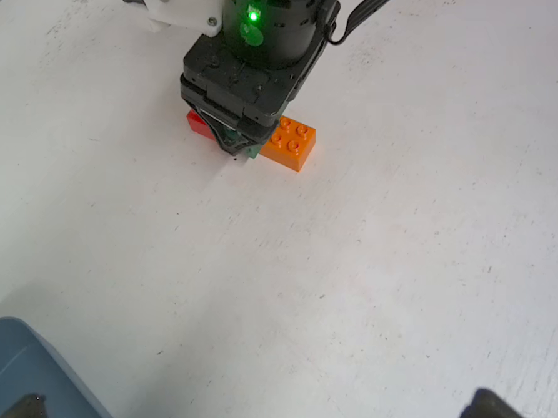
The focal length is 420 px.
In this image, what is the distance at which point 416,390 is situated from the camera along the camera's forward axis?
283 millimetres

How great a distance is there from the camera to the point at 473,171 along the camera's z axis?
34.4 centimetres

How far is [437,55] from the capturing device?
1.297ft

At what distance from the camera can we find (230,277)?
1.049 ft

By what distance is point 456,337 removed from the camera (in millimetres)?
295

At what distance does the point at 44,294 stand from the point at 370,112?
0.303 m

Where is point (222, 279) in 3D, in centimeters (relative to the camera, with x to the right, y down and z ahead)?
(-4.4, 4.8, 32.0)

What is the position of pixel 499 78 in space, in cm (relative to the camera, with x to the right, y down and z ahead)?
(19.7, -11.1, 38.1)

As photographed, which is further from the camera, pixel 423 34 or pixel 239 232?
pixel 423 34

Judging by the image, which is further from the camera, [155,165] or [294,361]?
[155,165]

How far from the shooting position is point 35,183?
1.205 feet

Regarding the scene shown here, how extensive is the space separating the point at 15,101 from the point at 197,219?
0.240 metres

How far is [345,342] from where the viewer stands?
0.974 ft

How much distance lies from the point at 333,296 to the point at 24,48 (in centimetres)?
41.4

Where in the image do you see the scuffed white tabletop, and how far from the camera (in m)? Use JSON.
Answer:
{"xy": [445, 228], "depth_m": 0.326}

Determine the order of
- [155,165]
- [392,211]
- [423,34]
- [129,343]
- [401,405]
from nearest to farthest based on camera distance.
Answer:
[401,405]
[129,343]
[392,211]
[155,165]
[423,34]

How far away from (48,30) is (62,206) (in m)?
0.224

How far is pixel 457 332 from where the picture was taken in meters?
0.296

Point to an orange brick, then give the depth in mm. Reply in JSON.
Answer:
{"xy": [290, 143], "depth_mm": 338}
